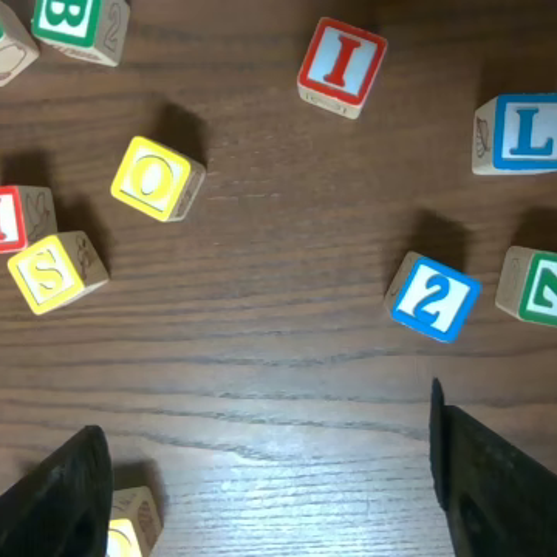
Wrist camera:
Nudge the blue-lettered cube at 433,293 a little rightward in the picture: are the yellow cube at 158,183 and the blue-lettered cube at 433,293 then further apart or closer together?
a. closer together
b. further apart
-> b
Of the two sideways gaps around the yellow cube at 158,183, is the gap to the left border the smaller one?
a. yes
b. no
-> a
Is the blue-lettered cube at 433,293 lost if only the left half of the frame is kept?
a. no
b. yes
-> b
